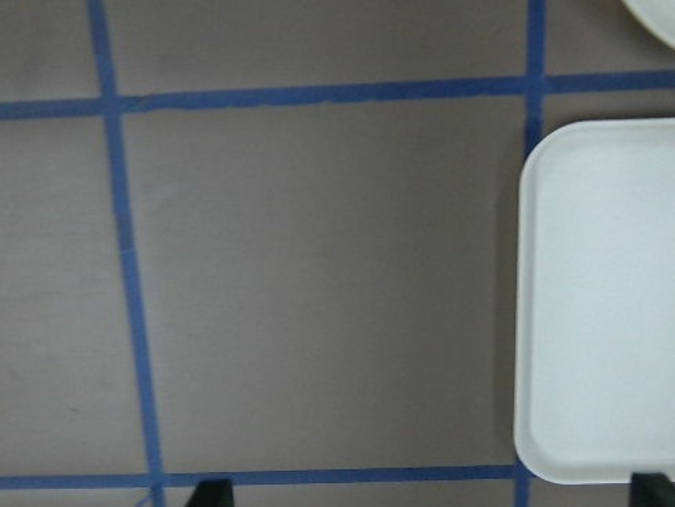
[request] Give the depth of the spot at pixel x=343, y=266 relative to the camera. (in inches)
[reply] 15.3 inches.
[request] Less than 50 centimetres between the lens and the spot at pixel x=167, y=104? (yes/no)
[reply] Yes.
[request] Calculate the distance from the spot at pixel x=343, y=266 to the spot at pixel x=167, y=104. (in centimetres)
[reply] 13.6 centimetres.
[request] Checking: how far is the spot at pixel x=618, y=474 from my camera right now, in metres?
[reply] 0.402 metres.
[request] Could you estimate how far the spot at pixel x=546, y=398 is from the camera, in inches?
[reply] 15.6 inches.
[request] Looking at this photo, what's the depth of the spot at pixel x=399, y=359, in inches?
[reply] 15.8 inches.
